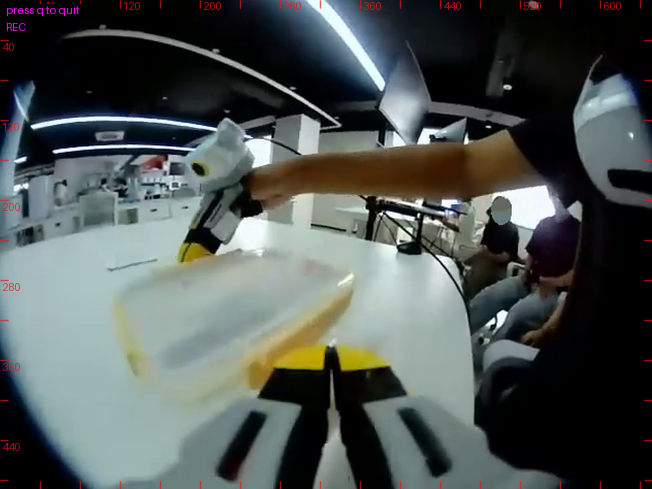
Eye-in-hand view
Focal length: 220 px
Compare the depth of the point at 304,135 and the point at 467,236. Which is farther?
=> point at 304,135
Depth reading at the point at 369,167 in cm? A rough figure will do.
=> 26
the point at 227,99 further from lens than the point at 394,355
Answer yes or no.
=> Yes
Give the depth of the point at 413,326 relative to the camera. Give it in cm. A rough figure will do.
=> 26
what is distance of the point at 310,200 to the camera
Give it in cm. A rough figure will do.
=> 494
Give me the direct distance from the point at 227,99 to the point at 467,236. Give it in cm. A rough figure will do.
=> 455
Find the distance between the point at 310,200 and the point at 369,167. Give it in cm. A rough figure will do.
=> 478
